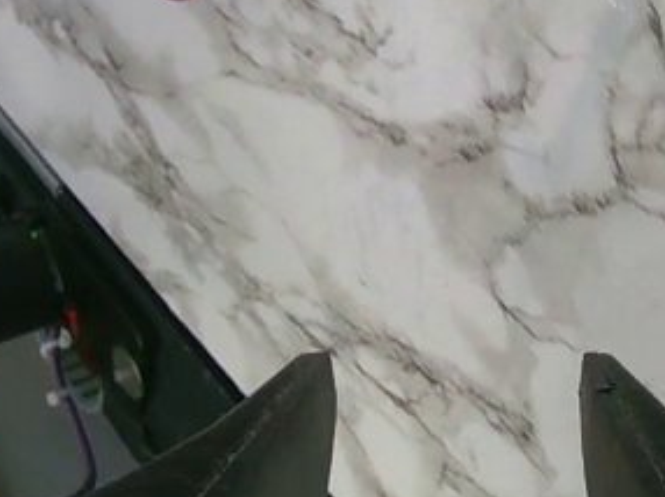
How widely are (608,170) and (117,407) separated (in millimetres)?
392

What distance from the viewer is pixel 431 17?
24.6cm

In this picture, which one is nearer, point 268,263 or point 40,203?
point 268,263

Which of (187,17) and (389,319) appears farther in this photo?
(187,17)

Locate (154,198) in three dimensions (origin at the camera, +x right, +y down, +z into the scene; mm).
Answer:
(-77, -22, 426)

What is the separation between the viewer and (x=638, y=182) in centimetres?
20.6

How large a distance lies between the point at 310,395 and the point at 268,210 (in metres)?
0.22

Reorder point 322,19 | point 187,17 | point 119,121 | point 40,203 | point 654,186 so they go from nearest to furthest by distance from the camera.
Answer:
point 654,186, point 322,19, point 187,17, point 119,121, point 40,203

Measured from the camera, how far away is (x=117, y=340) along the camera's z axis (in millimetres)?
497

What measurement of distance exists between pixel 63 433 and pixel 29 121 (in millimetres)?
222

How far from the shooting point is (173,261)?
43.1cm

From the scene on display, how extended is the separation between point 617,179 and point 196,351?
0.28m

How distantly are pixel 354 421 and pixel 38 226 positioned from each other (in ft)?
0.84

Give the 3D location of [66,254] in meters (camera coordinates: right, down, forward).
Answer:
(-0.139, 0.003, 0.514)

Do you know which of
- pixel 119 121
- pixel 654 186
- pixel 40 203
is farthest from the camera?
pixel 40 203

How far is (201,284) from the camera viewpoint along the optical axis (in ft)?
1.36

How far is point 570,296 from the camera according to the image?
9.24 inches

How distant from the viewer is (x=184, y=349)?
17.80 inches

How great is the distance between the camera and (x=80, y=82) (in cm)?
45.3

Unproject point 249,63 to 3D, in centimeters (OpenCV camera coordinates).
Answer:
(-2.8, -6.4, 32.8)

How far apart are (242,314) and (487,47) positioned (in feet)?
0.63

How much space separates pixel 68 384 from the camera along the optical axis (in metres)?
0.60

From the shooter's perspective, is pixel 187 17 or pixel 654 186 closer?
pixel 654 186
